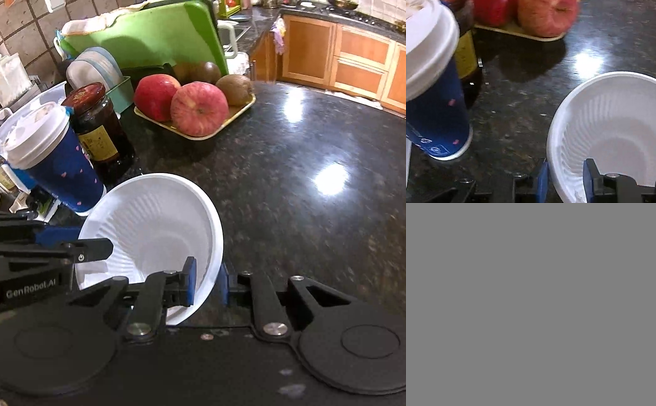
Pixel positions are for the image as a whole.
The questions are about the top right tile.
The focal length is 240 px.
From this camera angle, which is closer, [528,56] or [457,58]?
[457,58]

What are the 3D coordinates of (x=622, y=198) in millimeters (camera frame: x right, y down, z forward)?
(32, 35, 77)

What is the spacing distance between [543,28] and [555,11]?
0.025 m

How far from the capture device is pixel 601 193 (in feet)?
0.311

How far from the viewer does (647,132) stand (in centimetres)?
18.4

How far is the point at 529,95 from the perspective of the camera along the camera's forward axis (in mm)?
278

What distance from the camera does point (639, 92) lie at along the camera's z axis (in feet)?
0.587

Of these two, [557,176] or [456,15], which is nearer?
[557,176]

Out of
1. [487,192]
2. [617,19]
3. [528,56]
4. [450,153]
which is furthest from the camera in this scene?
[617,19]

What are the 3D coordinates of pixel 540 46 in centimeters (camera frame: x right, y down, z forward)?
(1.2, -7.6, 32.5)

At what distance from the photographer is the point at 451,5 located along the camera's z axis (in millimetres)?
183

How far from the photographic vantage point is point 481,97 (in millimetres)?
276

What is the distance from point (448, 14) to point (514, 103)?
5.68 inches

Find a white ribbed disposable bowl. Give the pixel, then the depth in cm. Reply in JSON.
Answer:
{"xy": [630, 124], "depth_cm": 18.9}

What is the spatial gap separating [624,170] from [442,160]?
176mm

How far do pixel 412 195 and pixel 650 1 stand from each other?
50.6 centimetres

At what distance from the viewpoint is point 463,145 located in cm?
23.0

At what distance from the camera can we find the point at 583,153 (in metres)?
0.184
